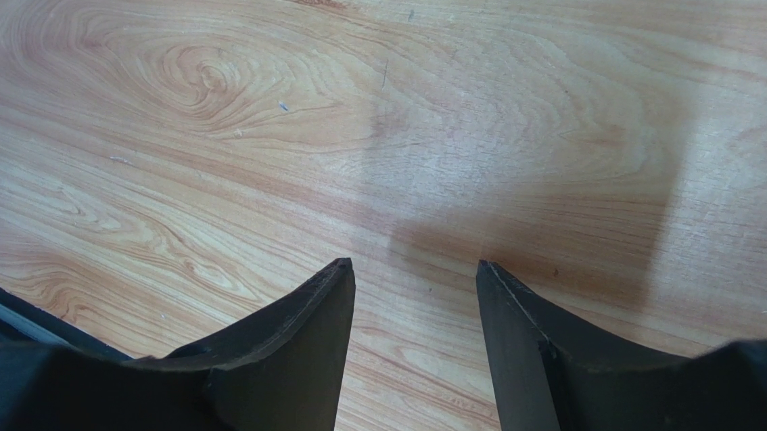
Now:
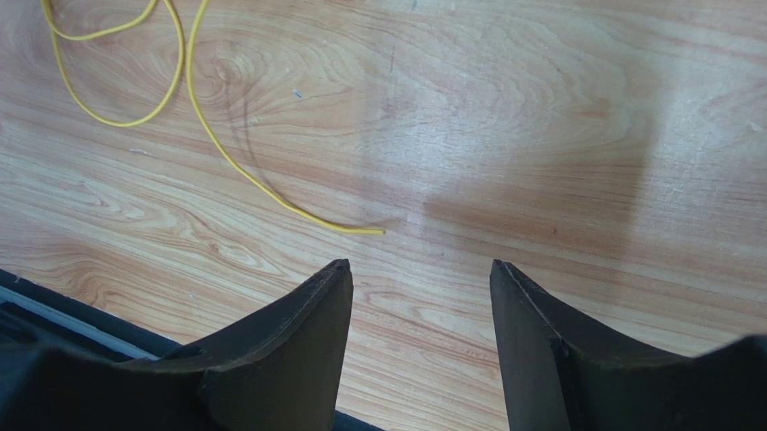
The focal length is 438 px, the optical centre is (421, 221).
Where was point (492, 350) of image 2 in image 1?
[480, 401]
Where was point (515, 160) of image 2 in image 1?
[514, 189]
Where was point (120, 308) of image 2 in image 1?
[90, 323]
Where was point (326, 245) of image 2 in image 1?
[305, 271]
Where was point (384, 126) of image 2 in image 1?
[373, 146]
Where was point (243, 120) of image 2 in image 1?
[225, 132]
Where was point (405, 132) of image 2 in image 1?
[395, 153]
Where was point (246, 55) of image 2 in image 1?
[233, 62]
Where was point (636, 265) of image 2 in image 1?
[648, 317]
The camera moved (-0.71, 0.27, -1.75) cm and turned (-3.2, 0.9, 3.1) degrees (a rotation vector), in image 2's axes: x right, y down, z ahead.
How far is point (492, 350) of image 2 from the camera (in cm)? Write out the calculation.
Match in image 1: (480, 401)
Lens distortion: small
With the camera's turn undone = (480, 401) rotated by (3.2, -0.9, -3.1) degrees = (481, 370)
Shift in y = 370 - 350 = 20 px
Pixels from centre = 370 - 221 = 149 px
Depth = (focal length · move down - pixels from centre · move ahead) / shift = (438 · 0.27 - 149 · (-1.75)) / 20 = (118.26 - (-260.75)) / 20 = 379.01 / 20 = 19.0 cm
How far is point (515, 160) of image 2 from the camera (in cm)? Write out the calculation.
Match in image 1: (514, 189)
Lens distortion: small
With the camera's turn undone = (514, 189) rotated by (3.2, -0.9, -3.1) degrees = (505, 160)
Shift in x = 505 - 515 = -10 px
Pixels from centre = 505 - 421 = 84 px
Depth = (focal length · move right - pixels from centre · move ahead) / shift = (438 · (-0.71) - 84 · (-1.75)) / (-10) = (-310.98 - (-147)) / (-10) = -163.98 / (-10) = 16.4 cm
